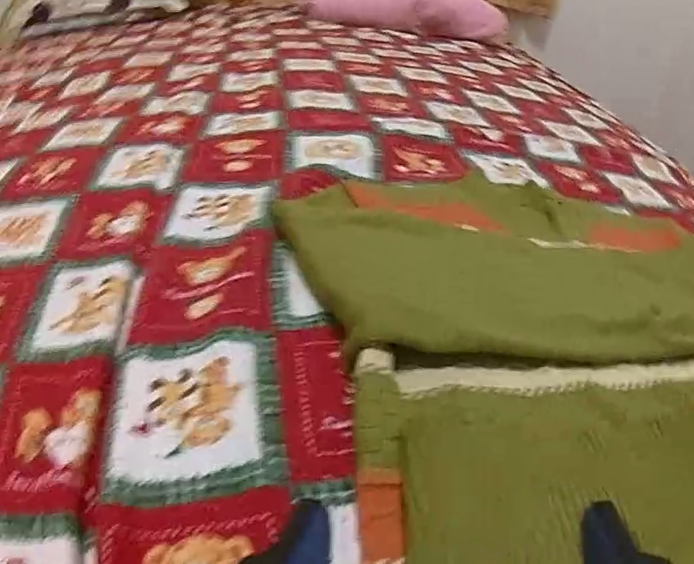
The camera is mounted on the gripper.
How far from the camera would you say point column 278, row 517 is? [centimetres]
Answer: Approx. 18.0 cm
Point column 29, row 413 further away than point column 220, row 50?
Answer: No
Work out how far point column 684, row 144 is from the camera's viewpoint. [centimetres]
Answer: Approx. 158.6 cm
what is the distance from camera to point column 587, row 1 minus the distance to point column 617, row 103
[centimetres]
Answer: Approx. -29.0 cm
